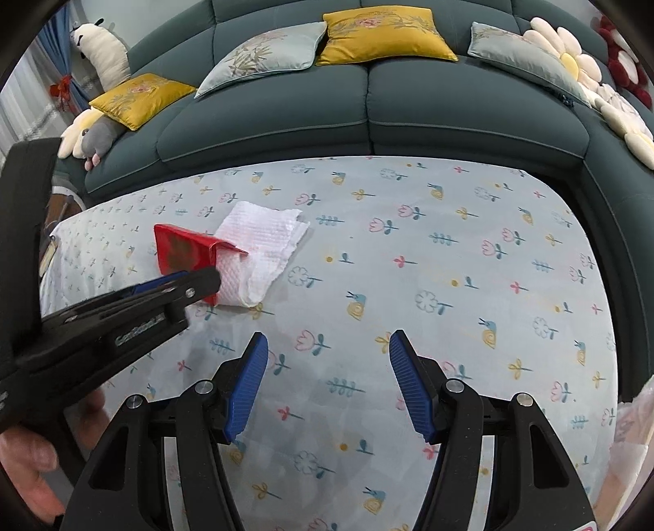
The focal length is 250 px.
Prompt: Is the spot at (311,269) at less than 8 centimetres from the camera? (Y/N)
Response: N.

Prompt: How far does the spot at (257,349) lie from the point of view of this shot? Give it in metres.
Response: Around 0.106 metres.

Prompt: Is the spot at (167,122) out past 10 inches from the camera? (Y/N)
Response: Y.

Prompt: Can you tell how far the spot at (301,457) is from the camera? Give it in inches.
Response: Around 5.1 inches.

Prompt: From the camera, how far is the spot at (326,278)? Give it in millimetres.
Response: Around 191 millimetres.

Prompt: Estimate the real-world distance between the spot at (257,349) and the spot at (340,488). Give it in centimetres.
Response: Around 10.8 centimetres.

